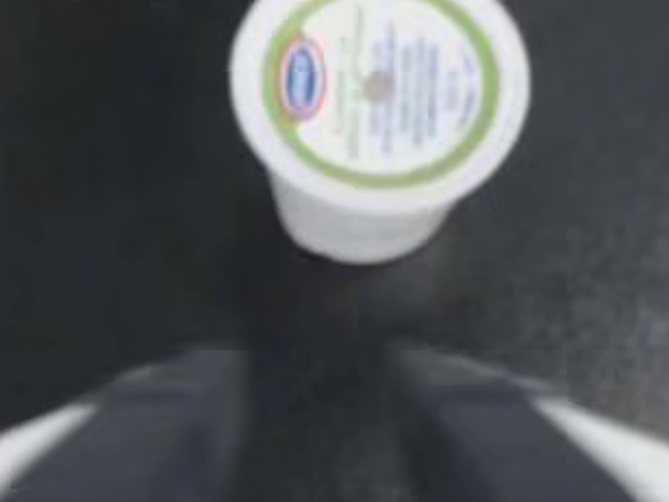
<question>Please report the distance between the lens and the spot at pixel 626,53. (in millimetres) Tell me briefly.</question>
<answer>The spot at pixel 626,53 is at a depth of 277 millimetres.</answer>
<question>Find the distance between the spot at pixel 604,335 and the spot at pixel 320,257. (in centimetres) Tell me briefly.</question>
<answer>The distance from the spot at pixel 604,335 to the spot at pixel 320,257 is 5.4 centimetres.</answer>
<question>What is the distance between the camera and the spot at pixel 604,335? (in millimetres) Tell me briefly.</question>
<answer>The camera is separated from the spot at pixel 604,335 by 255 millimetres.</answer>
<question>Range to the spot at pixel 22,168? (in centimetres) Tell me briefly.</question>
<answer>From where the picture was taken, the spot at pixel 22,168 is about 26.1 centimetres away.</answer>
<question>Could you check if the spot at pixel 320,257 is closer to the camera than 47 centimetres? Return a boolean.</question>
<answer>True</answer>
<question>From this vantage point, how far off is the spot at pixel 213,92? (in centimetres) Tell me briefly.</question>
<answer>Looking through the camera, the spot at pixel 213,92 is about 26.9 centimetres away.</answer>
